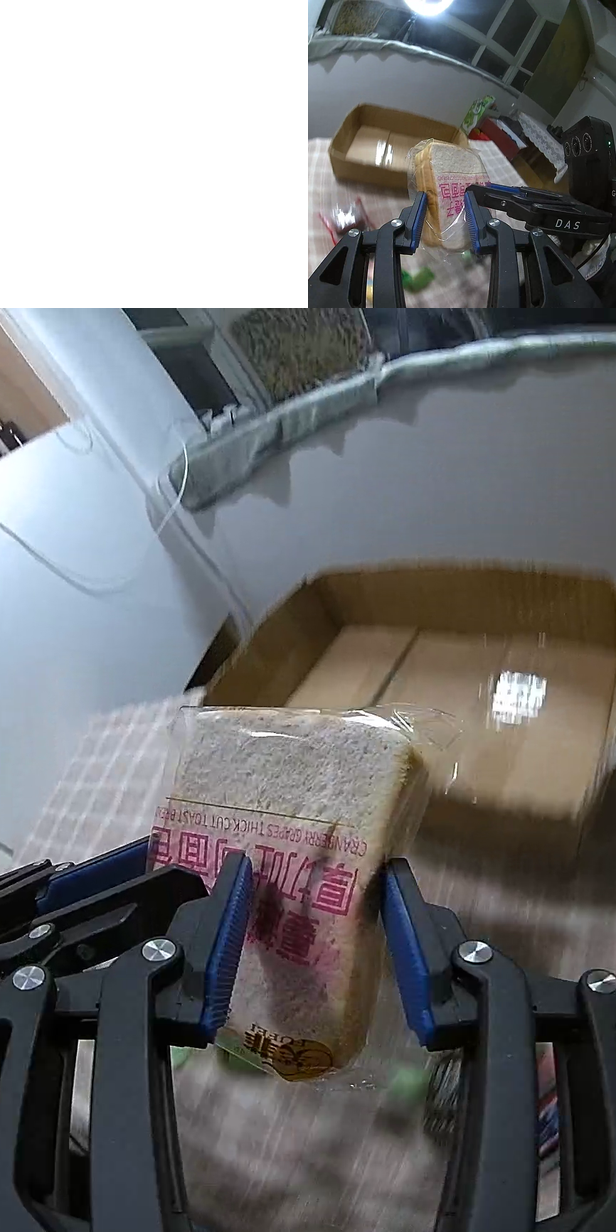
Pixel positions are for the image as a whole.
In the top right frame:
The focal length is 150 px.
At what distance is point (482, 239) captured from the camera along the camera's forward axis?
0.241 ft

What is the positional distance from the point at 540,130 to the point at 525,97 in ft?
1.027

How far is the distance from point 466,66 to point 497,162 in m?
0.577

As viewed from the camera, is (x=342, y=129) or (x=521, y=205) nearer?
(x=521, y=205)

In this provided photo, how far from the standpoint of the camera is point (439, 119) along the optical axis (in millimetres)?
894

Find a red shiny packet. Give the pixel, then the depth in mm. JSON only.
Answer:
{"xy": [342, 218], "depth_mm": 128}

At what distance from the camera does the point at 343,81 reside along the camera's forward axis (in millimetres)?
407

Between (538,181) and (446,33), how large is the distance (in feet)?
5.365

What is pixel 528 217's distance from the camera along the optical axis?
0.097m

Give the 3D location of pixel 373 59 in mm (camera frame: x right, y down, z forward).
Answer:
(-351, -401, 430)

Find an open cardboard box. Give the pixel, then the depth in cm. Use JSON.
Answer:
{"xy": [359, 166], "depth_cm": 16.1}

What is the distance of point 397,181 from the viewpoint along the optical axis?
20.3 cm

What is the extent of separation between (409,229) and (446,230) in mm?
51

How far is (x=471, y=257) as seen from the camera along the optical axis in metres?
0.195

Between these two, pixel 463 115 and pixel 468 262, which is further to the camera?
pixel 463 115

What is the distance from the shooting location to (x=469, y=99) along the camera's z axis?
0.906m

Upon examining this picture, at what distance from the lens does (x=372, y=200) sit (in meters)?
0.190

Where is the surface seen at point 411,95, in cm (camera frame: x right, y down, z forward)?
(-25.1, -30.0, 66.9)
